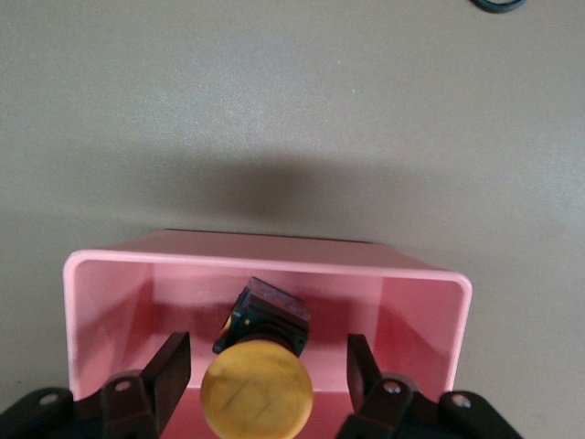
Question: Pushing the tray @ <101, 302> rightward: does that bring it nearer the image centre?
Answer: yes

Question: The tray @ <101, 302> sits toward which compass direction, east or west, if this photo was taken with the camera level and looking north?
Answer: west

